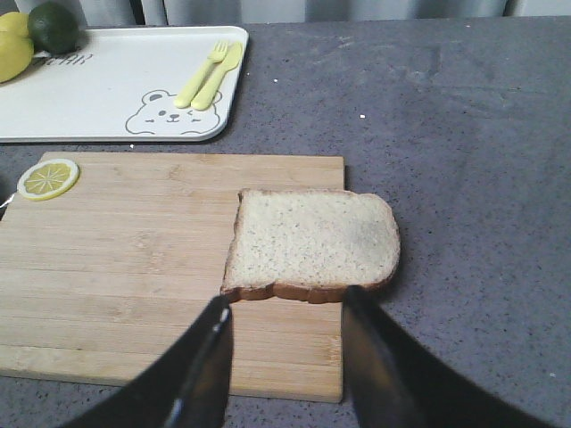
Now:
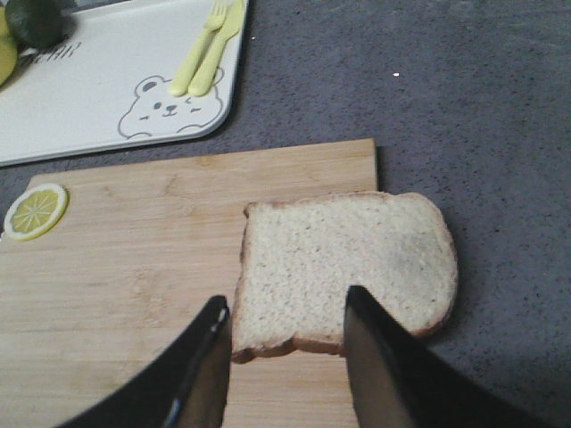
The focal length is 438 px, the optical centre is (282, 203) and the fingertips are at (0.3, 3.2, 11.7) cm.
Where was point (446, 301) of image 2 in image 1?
[390, 267]
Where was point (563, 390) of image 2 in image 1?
[468, 340]
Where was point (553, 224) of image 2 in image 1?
[470, 231]
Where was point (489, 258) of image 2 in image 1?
[422, 250]
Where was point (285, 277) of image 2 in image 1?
[270, 242]
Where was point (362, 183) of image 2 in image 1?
[333, 186]
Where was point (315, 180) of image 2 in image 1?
[295, 181]
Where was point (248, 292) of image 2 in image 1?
[240, 250]
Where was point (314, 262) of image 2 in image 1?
[294, 234]
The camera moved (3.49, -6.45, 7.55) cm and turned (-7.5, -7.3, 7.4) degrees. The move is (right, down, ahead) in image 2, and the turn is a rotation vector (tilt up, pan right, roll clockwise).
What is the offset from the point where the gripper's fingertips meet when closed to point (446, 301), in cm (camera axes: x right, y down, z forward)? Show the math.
Same point in image 1: (390, 267)
Lens distortion: small
Without the rotation = (390, 267) rotated by (7.5, 7.3, -7.4) degrees = (454, 192)
Disparity in y = 192 - 301 = -109 px
Pixels from centre = 192 - 203 = -11 px
Depth = (focal length * move down - pixels from centre * move ahead) / disparity = (438 * (-6.45) - (-11) * 7.55) / (-109) = (-2825.1 - (-83.05)) / (-109) = -2742.05 / (-109) = 25.2 cm
Right of the camera = (x - centre x) * depth / focal length = (446 - 282) * 25.2 / 438 = 9.4 cm
Down from the camera = (y - centre y) * depth / focal length = (301 - 203) * 25.2 / 438 = 5.6 cm
From the fingertips = (right, down, depth) - fingertips = (9.4, 5.6, 25.2) - (0.3, 3.2, 11.7) = (9.1, 2.4, 13.5) cm
Between the fingers? no
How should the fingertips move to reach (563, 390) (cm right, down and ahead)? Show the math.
Same point in image 1: (468, 340)
Lens distortion: small
Without the rotation = (468, 340) rotated by (7.5, 7.3, -7.4) degrees = (545, 257)
Disparity in y = 257 - 390 = -133 px
Pixels from centre = 257 - 203 = 54 px
Depth = (focal length * move down - pixels from centre * move ahead) / disparity = (438 * (-6.45) - 54 * 7.55) / (-133) = (-2825.1 - 407.7) / (-133) = -3232.8 / (-133) = 24.3 cm
Right of the camera ≈ 15.4 cm
Down from the camera ≈ 10.3 cm
From the fingertips = (right, down, depth) - fingertips = (15.4, 10.3, 24.3) - (0.3, 3.2, 11.7) = (15.1, 7.1, 12.6) cm
Between the fingers? no
